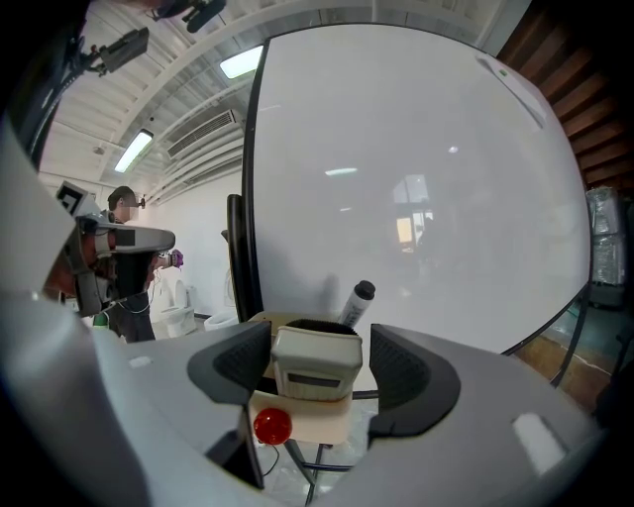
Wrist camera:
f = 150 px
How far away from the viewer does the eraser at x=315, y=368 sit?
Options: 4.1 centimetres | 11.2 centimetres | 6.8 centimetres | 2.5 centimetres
6.8 centimetres
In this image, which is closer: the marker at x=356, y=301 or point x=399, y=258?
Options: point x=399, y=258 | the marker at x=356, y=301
the marker at x=356, y=301
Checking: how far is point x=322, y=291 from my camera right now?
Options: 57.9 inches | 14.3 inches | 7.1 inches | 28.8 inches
7.1 inches
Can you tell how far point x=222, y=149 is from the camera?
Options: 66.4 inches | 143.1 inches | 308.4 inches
66.4 inches
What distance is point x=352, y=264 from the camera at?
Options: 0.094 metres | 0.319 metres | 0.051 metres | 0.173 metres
0.173 metres
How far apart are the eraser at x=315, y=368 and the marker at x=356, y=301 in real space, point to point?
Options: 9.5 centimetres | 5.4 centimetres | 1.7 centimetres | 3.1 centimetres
5.4 centimetres
